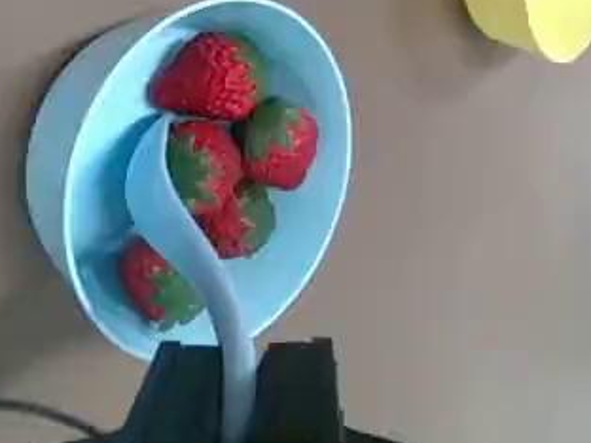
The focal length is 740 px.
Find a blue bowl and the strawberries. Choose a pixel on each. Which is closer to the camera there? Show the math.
Blue bowl: pixel (69, 180), depth ≈ 19.2 cm
Strawberries: pixel (213, 76), depth ≈ 24.0 cm
Compare the depths: 19.2 < 24.0
Closer to the camera: blue bowl
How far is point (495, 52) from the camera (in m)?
0.45
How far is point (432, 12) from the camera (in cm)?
38.8
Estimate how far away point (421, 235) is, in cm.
41.6
